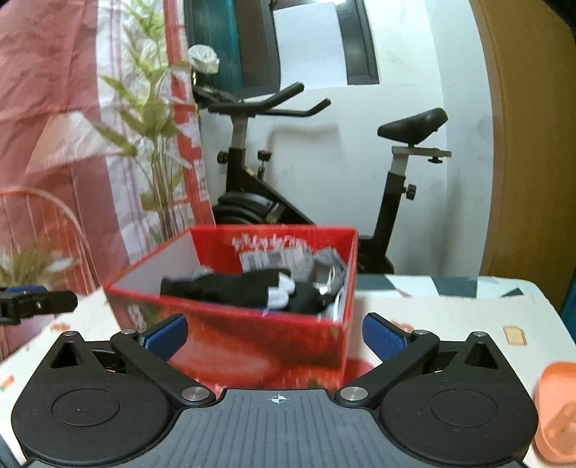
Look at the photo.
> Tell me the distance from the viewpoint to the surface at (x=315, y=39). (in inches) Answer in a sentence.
The camera is separated from the surface at (x=315, y=39) by 40.1 inches.
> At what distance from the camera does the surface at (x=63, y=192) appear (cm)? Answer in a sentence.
Looking through the camera, the surface at (x=63, y=192) is about 45.0 centimeters away.
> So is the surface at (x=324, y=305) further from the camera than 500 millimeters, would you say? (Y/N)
N
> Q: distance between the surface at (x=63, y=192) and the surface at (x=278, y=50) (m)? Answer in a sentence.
The segment joining the surface at (x=63, y=192) and the surface at (x=278, y=50) has a length of 1.222 meters.
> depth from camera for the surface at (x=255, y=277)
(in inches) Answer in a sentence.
The surface at (x=255, y=277) has a depth from the camera of 13.8 inches.
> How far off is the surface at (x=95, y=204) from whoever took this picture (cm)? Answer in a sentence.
The camera sees the surface at (x=95, y=204) at a depth of 54.2 centimeters.
